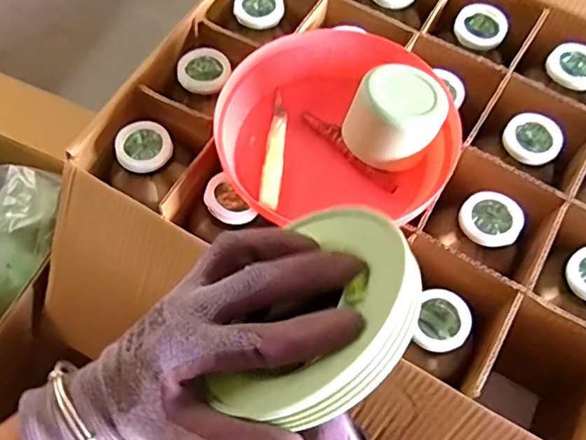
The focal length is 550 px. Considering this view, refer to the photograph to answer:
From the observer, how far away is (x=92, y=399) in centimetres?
26.7

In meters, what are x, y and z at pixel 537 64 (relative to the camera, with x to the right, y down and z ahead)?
(0.291, -0.180, 0.710)

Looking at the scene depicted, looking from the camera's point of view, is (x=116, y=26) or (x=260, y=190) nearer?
(x=260, y=190)

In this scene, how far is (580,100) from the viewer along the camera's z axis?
676 millimetres

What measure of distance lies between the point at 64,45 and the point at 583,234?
3.372ft

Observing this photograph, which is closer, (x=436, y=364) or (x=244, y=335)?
(x=244, y=335)

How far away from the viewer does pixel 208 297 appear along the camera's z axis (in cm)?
26.7

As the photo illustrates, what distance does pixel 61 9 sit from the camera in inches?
46.11

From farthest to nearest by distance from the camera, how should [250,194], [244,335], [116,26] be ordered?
[116,26], [250,194], [244,335]

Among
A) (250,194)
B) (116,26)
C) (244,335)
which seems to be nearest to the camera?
(244,335)

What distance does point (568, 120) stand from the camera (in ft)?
2.144

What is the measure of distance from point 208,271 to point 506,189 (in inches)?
16.16

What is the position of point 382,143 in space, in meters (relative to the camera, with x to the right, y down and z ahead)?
(0.084, -0.069, 0.540)

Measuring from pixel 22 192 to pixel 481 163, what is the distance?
54.9 cm

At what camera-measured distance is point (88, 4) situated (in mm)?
1192

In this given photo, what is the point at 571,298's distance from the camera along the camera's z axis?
1.870 ft

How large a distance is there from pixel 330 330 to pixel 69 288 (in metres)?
0.468

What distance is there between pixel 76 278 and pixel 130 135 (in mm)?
175

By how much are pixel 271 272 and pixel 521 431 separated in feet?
1.086

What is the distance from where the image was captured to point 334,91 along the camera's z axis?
621 millimetres

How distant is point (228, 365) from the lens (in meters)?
0.248

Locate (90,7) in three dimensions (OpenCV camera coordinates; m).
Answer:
(-0.424, -0.435, 1.193)

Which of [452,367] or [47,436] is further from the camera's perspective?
[452,367]
